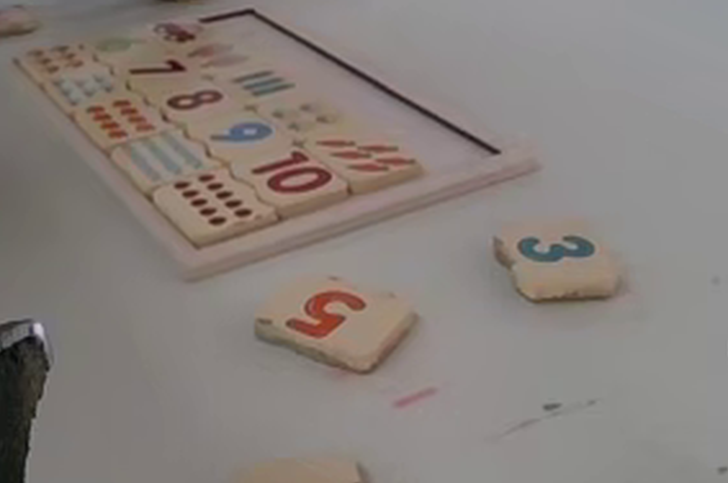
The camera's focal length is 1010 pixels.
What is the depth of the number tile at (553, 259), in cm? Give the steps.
Physical size ≈ 3.2 cm
Edge pixels: (497, 259), (616, 259)
Size in pixels = 616 - 497 = 119 px
Distance from the camera = focal length × physical size / size in pixels = 1010 × 3.2 / 119 = 27.2 cm
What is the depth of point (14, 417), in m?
0.093
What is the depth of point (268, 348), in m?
0.253
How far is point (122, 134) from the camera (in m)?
0.354
